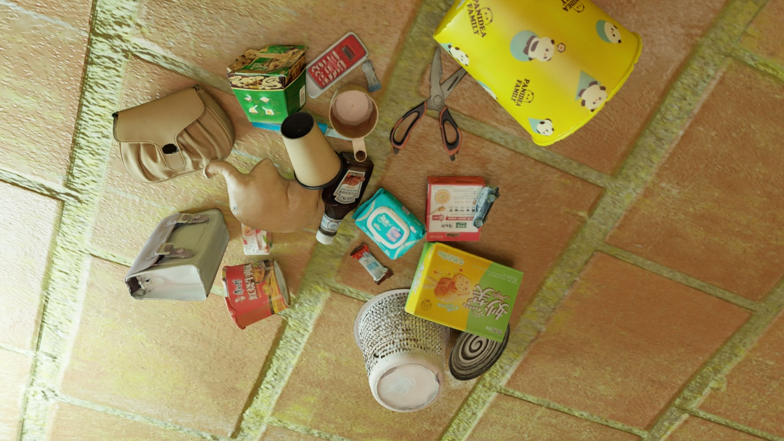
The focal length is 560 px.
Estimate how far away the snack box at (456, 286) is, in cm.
117.4
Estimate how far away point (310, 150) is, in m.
0.944
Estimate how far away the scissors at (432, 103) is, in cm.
105.2
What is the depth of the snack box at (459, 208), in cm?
113.3
